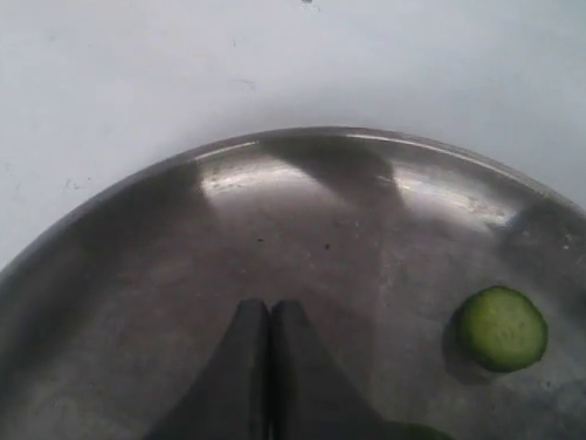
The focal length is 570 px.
[request] Point 249,70 is how far from the camera? Report lengths in metres. Answer in JSON.
[reply] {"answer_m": 0.219}
[request] camera to the plate at 125,251 distance pls
Report lengths in metres. Answer in JSON.
[reply] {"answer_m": 0.189}
[request] Find the distance between point 467,358 and the camera. Report lengths in metres. Answer in JSON.
[reply] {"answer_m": 0.190}
[request] For this photo, is point 364,25 or point 126,352 closer to the camera? Answer in JSON.
[reply] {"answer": "point 126,352"}
